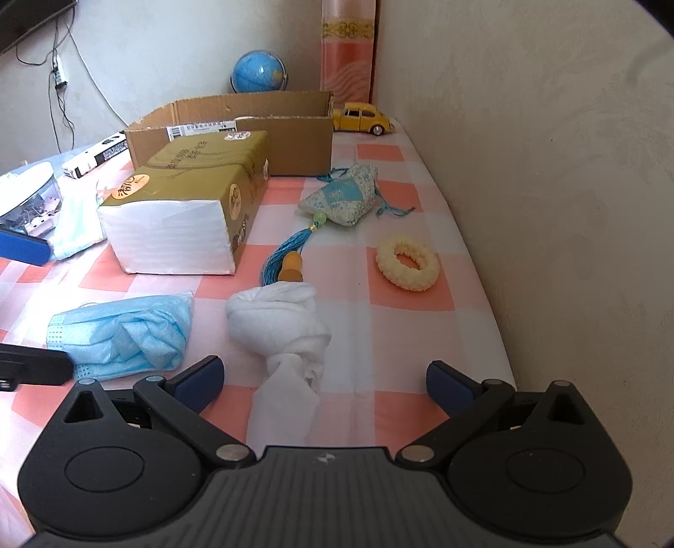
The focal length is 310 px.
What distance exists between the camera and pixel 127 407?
75 mm

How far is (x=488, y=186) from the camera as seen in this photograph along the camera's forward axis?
8.27 inches

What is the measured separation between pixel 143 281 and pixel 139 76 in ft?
4.605

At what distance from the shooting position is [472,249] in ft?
0.777

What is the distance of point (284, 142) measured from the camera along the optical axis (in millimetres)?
273

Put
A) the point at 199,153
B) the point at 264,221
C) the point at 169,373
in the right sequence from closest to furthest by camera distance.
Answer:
the point at 169,373 < the point at 199,153 < the point at 264,221

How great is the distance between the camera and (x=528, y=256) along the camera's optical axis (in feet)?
0.530

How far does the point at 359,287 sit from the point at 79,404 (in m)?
0.162

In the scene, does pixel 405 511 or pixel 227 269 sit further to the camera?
pixel 227 269

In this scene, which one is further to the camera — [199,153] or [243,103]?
[243,103]

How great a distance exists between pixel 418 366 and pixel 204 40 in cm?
139.4

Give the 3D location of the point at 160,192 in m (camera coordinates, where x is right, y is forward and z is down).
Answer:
(-0.102, 0.165, -0.060)

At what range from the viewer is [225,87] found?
3.482 feet

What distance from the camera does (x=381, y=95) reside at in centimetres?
64.3

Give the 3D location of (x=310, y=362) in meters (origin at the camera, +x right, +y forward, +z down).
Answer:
(-0.008, 0.136, 0.032)

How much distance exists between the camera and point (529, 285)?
0.526 ft

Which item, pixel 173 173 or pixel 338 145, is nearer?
pixel 173 173

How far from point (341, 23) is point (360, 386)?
0.878 metres

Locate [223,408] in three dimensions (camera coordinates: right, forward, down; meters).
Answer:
(-0.049, 0.136, 0.056)

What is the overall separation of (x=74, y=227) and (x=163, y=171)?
114mm

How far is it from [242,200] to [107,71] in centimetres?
151.5

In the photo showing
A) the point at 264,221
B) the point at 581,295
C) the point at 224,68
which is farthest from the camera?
the point at 224,68

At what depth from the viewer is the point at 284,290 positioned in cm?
15.0
